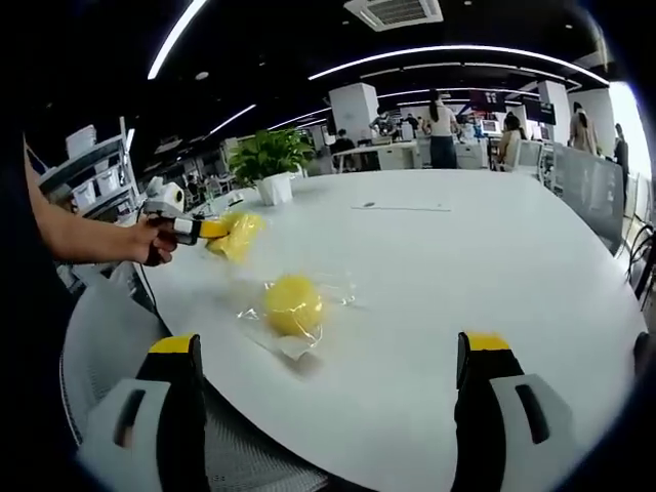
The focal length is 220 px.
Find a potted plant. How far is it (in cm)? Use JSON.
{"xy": [262, 161], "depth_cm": 74.4}
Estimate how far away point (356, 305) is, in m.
0.285
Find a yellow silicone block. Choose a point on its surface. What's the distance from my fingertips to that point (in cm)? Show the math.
Where the fingertips would meet: at (347, 330), depth ≈ 12.8 cm
Yellow silicone block: at (292, 302), depth ≈ 25.4 cm
Ahead = object depth - fingertip depth = 25.4 - 12.8 = 12.6 cm
Right of the fingertips ≈ -5.6 cm
Down from the fingertips ≈ 1.8 cm
Total distance = √(ahead² + right² + down²) = √(12.6² + (-5.6)² + 1.8²) = 13.9 cm
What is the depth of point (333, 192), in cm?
93.3
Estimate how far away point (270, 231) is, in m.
0.636
